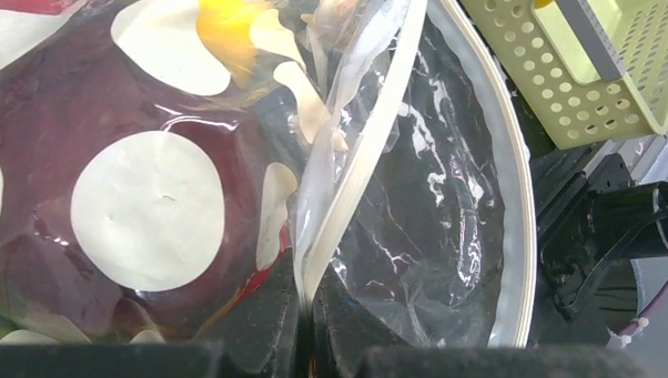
- How far is point x=50, y=16 located from point x=589, y=122? Measure in cm.
- 39.8 centimeters
- How far is point x=332, y=14 located from point x=110, y=227? Measure in cm.
- 9.3 centimeters
- How far is point x=281, y=192 located from point x=93, y=263? Measure in cm.
- 4.6 centimeters
- How far into the scene is point x=184, y=93, counting from the camera? Measure in cm.
- 11.5 centimeters
- Compute the depth of point x=281, y=192 in camera coordinates. Measure in cm.
- 12.0 centimeters
- Report the depth difference of point x=50, y=16 with respect to point x=93, y=263. Measure in cm.
- 2.4 centimeters
